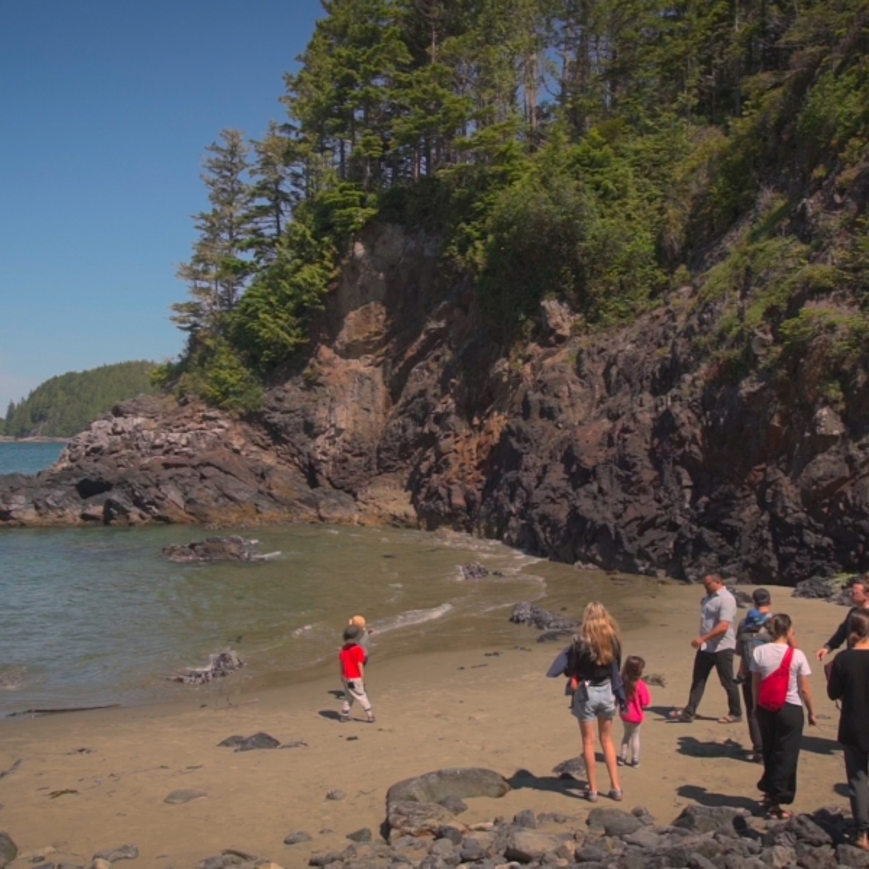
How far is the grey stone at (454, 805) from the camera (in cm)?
656.6
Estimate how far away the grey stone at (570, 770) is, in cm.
721.5
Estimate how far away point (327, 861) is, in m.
5.758
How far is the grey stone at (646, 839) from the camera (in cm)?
565.6
